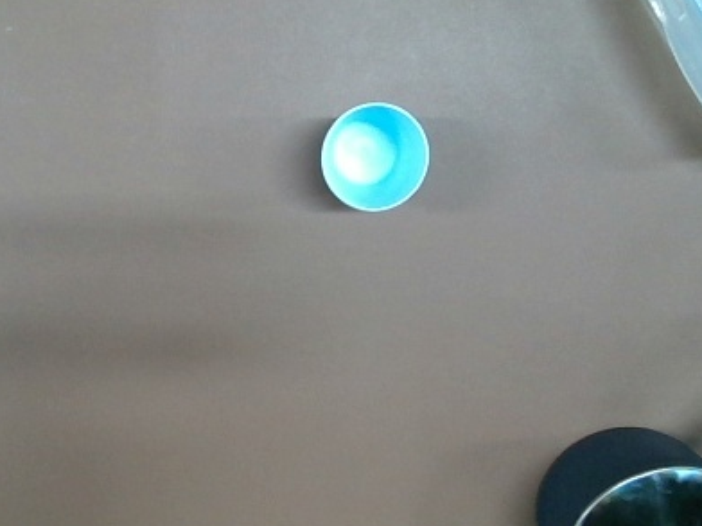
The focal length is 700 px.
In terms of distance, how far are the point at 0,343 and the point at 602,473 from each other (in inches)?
20.83

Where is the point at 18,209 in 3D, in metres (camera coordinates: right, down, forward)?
(-0.285, -0.047, 0.569)

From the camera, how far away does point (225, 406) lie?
2.025ft

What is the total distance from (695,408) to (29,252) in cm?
60.6

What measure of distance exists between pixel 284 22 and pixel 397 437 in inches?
14.60

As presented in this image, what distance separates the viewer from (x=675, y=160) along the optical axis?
1.987ft

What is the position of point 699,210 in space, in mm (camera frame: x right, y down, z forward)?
(287, -42, 615)

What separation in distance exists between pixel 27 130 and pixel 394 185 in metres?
0.31

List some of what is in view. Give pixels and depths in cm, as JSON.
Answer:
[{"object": "black pot", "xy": [622, 480], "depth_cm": 56.5}]

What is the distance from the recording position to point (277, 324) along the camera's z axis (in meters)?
0.61

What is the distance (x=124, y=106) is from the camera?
56.1 cm

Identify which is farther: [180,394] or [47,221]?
[180,394]

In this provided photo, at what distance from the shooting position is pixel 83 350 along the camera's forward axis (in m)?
0.60

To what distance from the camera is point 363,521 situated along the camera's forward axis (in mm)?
649

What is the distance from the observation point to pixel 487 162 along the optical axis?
595mm

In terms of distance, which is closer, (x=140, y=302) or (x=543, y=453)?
(x=140, y=302)

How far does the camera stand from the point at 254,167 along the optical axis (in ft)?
1.90
